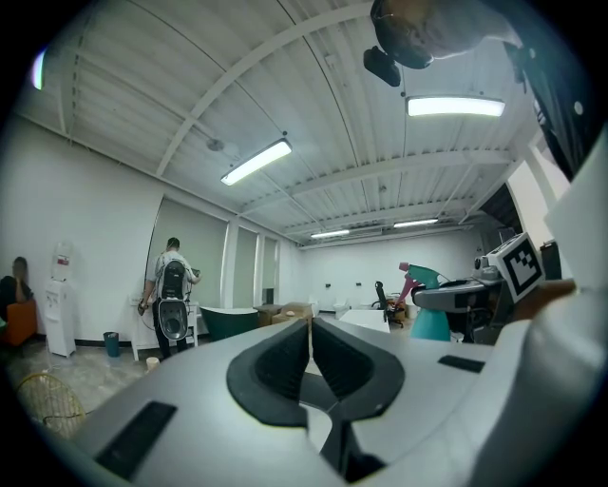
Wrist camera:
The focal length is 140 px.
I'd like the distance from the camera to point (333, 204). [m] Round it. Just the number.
3.20
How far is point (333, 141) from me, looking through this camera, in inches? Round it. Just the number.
63
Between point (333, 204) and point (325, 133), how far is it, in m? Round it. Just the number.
1.82
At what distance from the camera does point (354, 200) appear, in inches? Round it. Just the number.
117
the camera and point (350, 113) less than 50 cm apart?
No
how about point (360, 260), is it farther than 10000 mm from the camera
No
